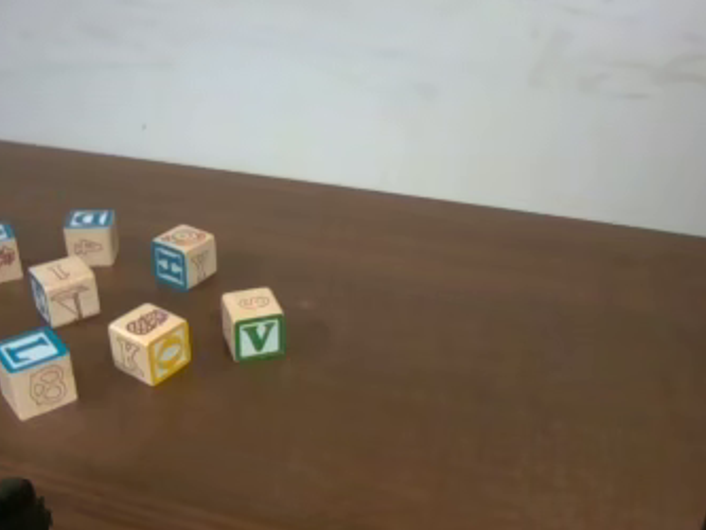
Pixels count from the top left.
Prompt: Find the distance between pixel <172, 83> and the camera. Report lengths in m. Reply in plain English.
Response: Relative to the camera, pixel <172, 83> sits at a depth of 0.639 m.

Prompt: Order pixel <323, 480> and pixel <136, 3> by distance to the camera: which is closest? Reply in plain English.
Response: Weighing pixel <323, 480> against pixel <136, 3> for camera distance, the nearer is pixel <323, 480>.

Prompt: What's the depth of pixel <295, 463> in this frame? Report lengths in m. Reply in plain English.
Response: Pixel <295, 463> appears at a camera distance of 0.336 m.

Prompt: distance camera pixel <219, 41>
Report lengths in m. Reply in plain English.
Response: The distance between the lens and pixel <219, 41> is 0.611 m.

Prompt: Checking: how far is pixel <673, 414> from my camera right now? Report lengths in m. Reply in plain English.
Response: The depth of pixel <673, 414> is 0.381 m.

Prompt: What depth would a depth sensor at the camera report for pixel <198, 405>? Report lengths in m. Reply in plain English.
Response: The depth of pixel <198, 405> is 0.368 m.

